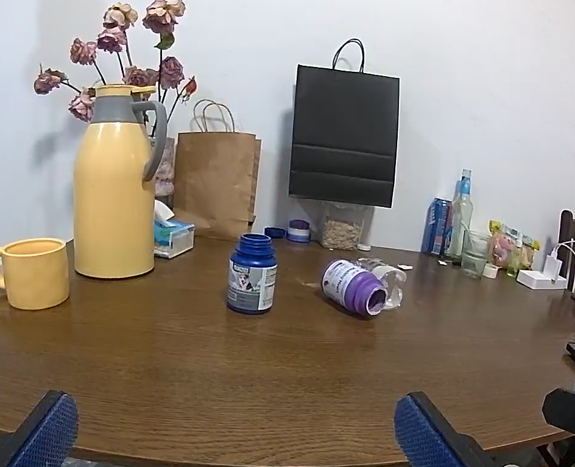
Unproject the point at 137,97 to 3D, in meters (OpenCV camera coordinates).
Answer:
(-0.224, -0.219, 0.527)

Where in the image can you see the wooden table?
(238, 379)

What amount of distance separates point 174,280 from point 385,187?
539 mm

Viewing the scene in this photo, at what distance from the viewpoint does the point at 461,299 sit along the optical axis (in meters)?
0.686

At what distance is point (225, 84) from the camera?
92.0 cm

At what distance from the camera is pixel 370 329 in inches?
19.32

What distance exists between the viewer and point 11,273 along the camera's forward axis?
0.372 m

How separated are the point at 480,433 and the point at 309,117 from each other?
735 mm

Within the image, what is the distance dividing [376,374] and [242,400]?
0.157m

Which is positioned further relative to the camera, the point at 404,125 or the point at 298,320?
the point at 404,125

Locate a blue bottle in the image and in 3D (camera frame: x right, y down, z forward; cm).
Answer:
[251,275], at (-4.5, 5.3, 47.0)

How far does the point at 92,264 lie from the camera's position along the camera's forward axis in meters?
0.521

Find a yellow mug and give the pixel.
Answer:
(34, 273)

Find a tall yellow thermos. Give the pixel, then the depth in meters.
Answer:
(114,190), 0.508 meters

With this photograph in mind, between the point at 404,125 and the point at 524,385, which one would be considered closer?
the point at 524,385

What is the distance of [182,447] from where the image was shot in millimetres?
233

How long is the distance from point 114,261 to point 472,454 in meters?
0.554

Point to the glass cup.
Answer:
(387,278)

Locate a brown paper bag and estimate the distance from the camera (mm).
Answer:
(218, 184), 905 mm

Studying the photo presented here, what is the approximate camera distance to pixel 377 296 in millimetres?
520

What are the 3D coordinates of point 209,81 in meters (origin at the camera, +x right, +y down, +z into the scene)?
(-0.189, -0.402, 0.913)

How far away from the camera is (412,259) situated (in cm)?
96.5

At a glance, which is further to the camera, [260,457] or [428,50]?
[428,50]
